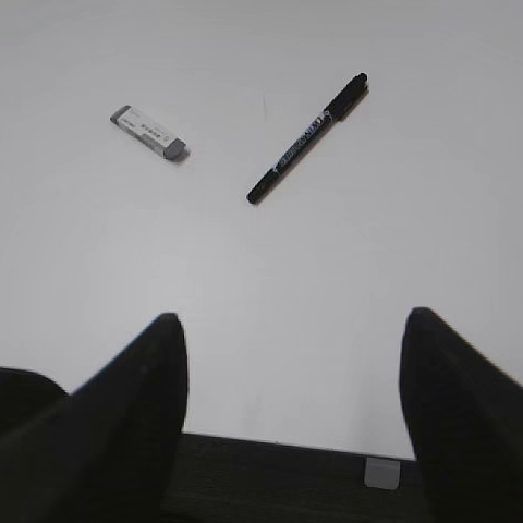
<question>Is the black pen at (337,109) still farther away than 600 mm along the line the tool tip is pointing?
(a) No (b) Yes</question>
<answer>(a) No</answer>
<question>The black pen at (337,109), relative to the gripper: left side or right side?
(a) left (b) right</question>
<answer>(b) right</answer>
